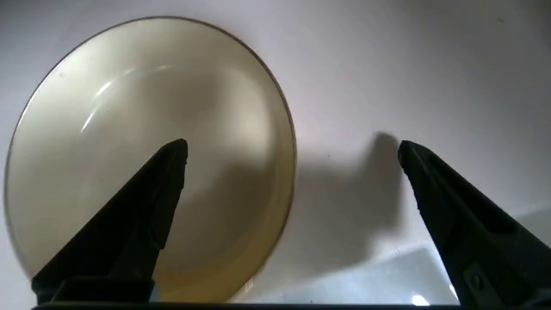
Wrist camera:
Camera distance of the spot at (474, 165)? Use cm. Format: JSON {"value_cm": 14.3}
